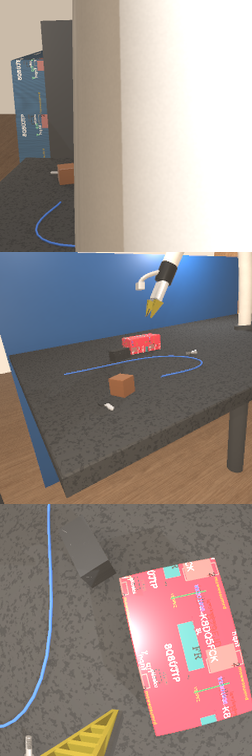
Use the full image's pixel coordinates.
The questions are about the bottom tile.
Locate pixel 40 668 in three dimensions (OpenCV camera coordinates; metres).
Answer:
(-0.096, 0.040, 0.231)

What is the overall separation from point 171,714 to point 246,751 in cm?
11.3

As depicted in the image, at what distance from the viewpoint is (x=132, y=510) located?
0.770 feet

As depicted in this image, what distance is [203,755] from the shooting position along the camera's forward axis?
0.612 feet

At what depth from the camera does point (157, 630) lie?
0.517 ft

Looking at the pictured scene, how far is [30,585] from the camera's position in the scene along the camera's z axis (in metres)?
0.25

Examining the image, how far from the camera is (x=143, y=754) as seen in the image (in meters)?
0.20

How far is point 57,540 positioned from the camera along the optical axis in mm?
248

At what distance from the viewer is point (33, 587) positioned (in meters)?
0.25

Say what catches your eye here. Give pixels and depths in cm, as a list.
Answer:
- box [185,645]: 15.2 cm
- bolt [29,749]: 21.4 cm
- block [86,552]: 20.0 cm

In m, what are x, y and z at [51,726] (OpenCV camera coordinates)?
(-0.087, 0.104, 0.221)

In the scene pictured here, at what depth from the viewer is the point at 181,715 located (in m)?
0.15

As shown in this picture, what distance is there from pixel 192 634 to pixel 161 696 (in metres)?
0.05

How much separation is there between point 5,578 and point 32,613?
72 millimetres
